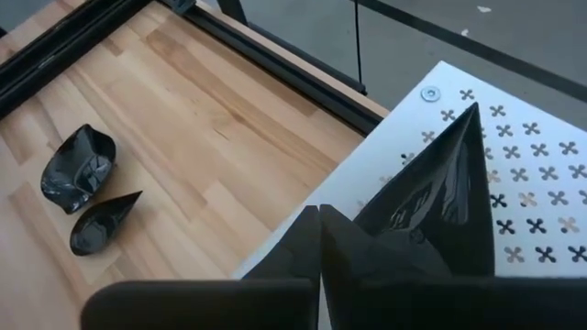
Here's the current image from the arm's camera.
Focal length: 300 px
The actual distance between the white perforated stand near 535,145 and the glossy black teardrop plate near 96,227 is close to 36.2 cm.
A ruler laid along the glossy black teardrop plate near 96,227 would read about 7.2 cm.
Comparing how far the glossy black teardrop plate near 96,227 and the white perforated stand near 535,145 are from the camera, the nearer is the white perforated stand.
